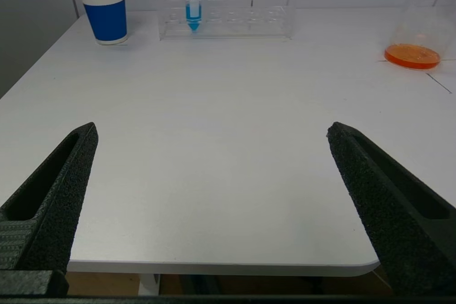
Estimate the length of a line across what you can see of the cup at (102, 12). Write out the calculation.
Real size ≈ 6.7 cm
Edge pixels: (86, 14), (126, 11)
Apparent size = √((126 − 86)² + (14 − 11)²) = 40 px
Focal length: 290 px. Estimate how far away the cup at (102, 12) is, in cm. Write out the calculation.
Depth = focal length × real size / apparent size = 290 × 6.7 / 40 = 48.6 cm
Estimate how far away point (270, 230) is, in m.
0.23
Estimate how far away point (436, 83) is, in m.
0.40
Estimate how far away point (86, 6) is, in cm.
49.1
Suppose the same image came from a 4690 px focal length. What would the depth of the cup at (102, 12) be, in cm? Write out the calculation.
Depth = focal length × real size / apparent size = 4690 × 6.7 / 40 = 785.6 cm
